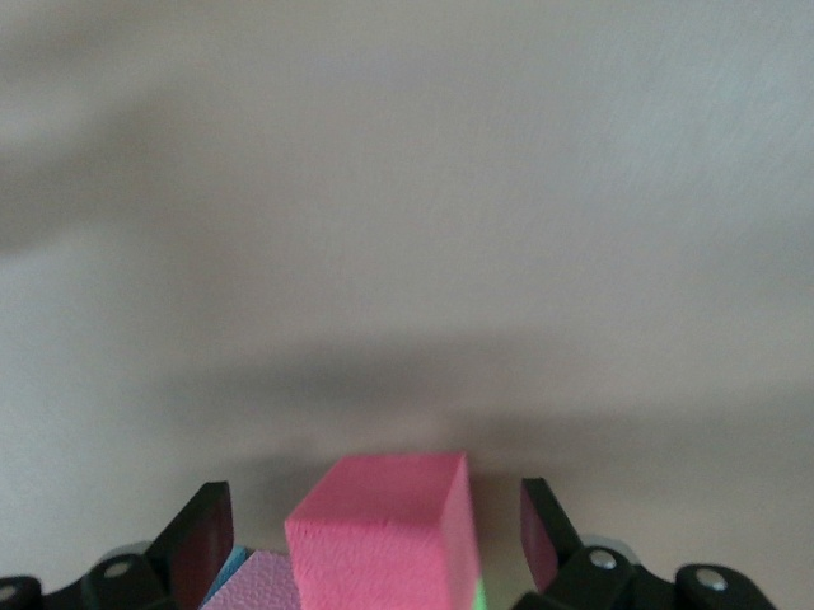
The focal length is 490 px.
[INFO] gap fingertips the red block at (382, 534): 1.8 cm
